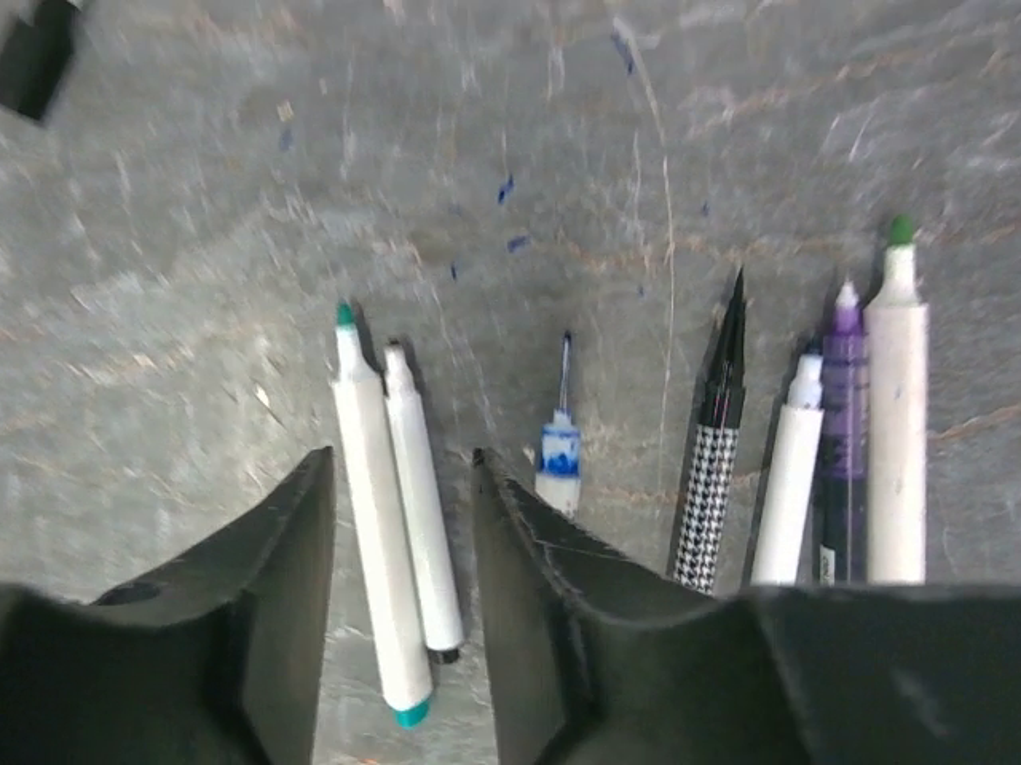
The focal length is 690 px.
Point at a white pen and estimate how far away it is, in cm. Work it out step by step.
Location: (366, 437)
Endpoints: (342, 303), (413, 724)
Span in pixels = √((413 - 342)² + (724 - 303)²) = 427 px
True span ≈ 11.3 cm
Distance from the camera = focal length × true span / span in pixels = 690 × 11.3 / 427 = 18.3 cm
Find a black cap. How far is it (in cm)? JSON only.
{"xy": [27, 67], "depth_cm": 17.5}
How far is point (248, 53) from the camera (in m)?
0.178
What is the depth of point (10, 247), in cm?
19.3
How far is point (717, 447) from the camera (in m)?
0.167
